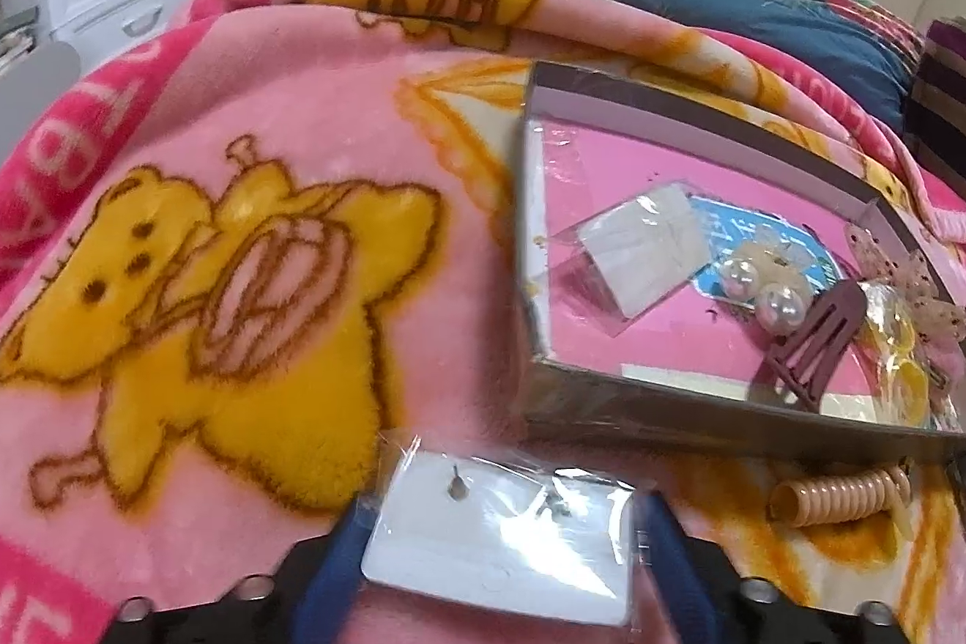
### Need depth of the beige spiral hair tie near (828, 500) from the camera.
125 millimeters

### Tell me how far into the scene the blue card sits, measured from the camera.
213 millimeters

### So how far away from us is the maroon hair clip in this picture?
161 millimeters

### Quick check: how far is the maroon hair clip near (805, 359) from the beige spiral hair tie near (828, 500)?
65 millimeters

